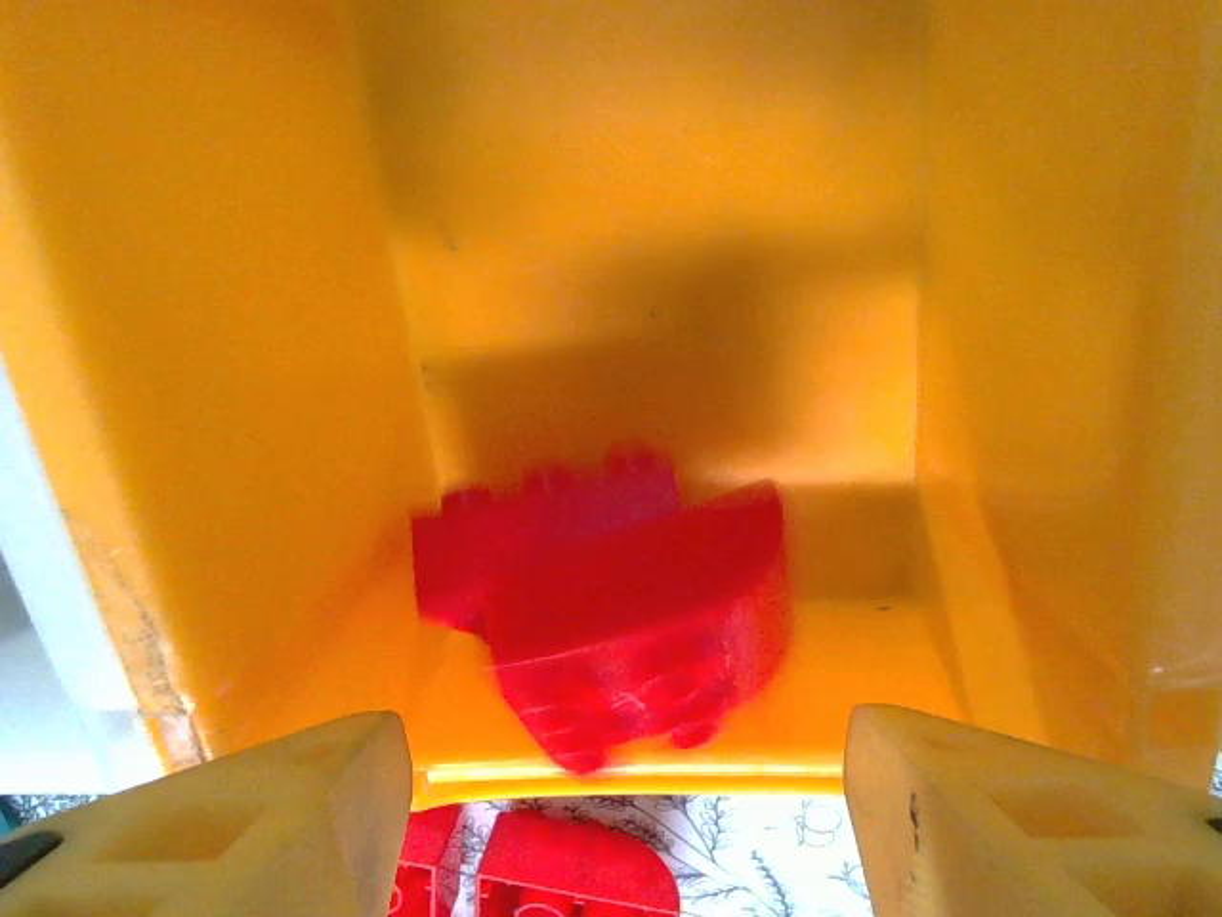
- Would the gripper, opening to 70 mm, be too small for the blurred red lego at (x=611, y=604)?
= no
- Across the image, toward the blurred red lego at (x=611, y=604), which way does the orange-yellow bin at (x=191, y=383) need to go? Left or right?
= right
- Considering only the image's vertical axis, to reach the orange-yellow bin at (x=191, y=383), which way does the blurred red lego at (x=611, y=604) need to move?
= up
